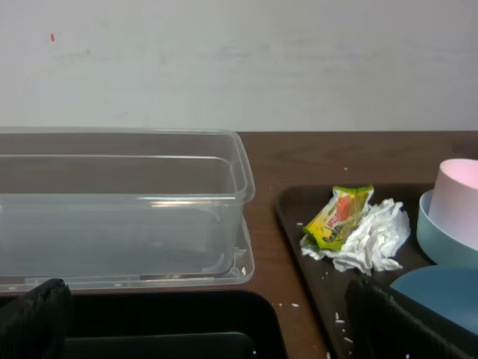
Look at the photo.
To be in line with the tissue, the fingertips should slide 17 cm to the right.
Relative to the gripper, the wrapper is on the right.
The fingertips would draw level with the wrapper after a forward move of 24 cm.
